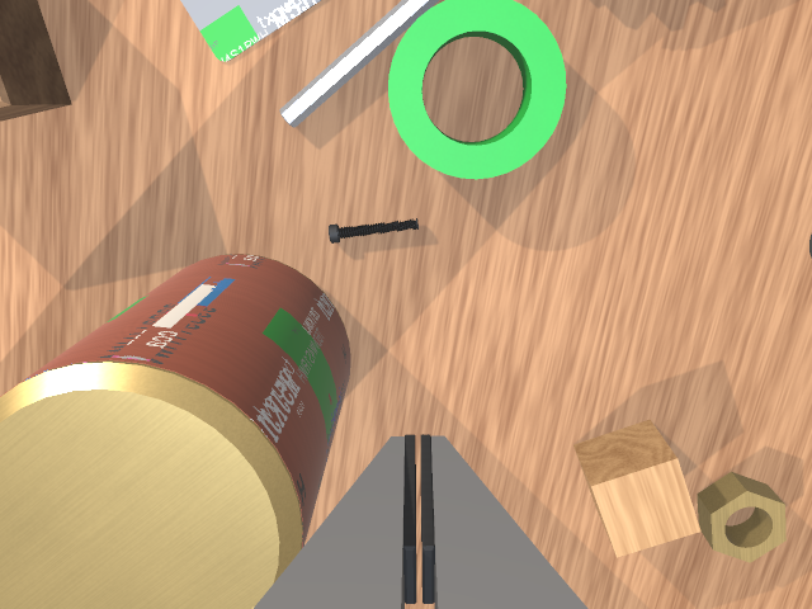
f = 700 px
Given the can and the driver bit, the closer one to the gripper is the can.
Ignoring sideways offset, the roll of tape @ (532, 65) is ahead of the fingertips along the approach axis by 9.9 centimetres.
The lateral correction needed for the roll of tape is to the right.
The depth of the bolt is 23.2 centimetres.
To face the nut head-on, the arm should shift in its camera frame down.
The left/right displacement of the bolt relative to the tool tip is 1.5 centimetres to the left.
Distance from the fingertips to the block @ (637, 487): 11.4 centimetres.
From the wrist cam's viewpoint, getting the tool on the roll of tape means going up.
